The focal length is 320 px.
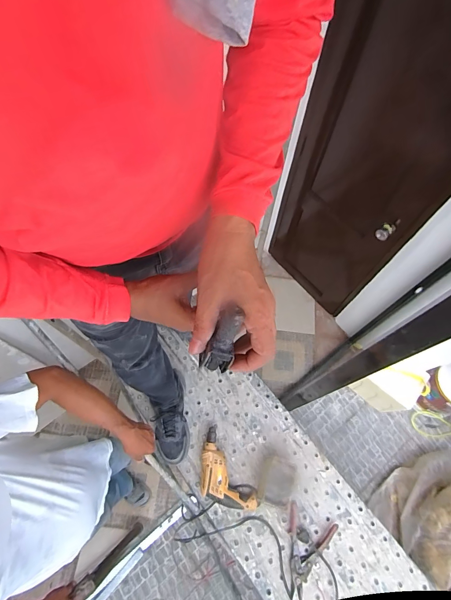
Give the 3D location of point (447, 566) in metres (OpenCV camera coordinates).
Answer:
(1.002, 1.204, 1.476)

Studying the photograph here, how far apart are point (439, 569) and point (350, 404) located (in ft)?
2.766

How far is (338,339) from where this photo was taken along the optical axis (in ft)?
7.467

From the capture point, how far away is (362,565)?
3.298 feet

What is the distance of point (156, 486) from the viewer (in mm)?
1858

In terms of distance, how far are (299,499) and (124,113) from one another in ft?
3.918

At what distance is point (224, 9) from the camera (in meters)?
0.168

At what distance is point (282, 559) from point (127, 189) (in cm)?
117.2

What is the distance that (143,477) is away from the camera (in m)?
1.855

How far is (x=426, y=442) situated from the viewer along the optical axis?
6.680ft

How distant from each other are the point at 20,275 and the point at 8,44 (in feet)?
0.735

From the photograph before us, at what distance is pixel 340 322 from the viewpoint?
220.5 centimetres

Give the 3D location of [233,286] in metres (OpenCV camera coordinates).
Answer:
(0.007, -0.013, 0.295)

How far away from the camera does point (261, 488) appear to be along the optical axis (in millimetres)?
1027

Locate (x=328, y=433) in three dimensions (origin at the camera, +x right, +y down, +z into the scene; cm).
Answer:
(64.3, 83.1, 202.2)

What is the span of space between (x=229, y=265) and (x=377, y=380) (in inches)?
66.97

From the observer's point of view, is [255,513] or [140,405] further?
[140,405]

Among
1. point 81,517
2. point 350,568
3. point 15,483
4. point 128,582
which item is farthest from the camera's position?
point 128,582

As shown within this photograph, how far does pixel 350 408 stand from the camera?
82.58 inches

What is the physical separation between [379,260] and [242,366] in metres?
1.623

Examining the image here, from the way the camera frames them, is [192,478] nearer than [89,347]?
Yes

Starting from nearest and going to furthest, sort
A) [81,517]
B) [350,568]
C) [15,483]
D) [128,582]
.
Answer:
[15,483], [81,517], [350,568], [128,582]

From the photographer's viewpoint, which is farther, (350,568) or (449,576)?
(449,576)
